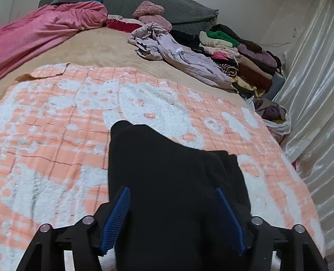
Point column 296, row 76 has a depth from the camera of 127.3 centimeters.
In this image, the lilac garment at column 186, row 56 is behind point column 159, row 183 by roughly 68.2 centimeters.
Looking at point column 253, row 66 and the small black garment at column 174, row 198, what sits nearer the lens is the small black garment at column 174, row 198.
When point column 247, row 38 and point column 61, row 168 are compared by camera distance, the farther is point column 247, row 38.
Point column 192, row 173 is at a depth of 20.0 centimeters.
The distance separating the small black garment at column 174, row 198 and point column 61, row 168 is roughly 16.3 centimeters.
The distance between the lens and point column 175, row 182 is 18.0 centimeters.
distance from the lilac garment at column 186, row 56 to point column 192, row 173 is roughly 84.2 centimeters
